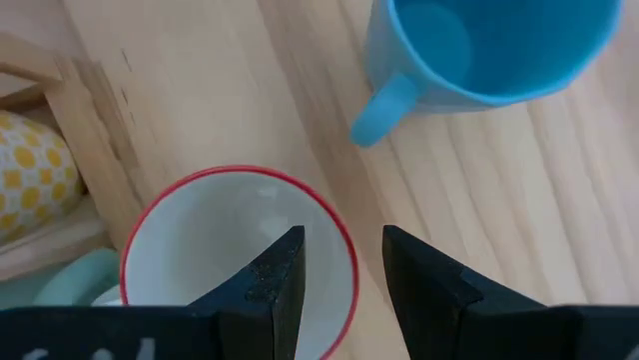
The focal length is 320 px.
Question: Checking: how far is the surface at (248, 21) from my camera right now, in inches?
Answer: Close to 8.1 inches.

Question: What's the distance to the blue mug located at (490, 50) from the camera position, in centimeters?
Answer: It's 18.4 centimeters away.

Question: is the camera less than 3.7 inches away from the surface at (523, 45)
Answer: No

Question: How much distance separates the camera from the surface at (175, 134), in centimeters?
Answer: It's about 21.2 centimeters away.

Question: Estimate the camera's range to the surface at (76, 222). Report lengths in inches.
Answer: Close to 8.4 inches.

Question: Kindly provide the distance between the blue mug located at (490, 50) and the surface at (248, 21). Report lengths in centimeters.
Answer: It's about 14.7 centimeters.

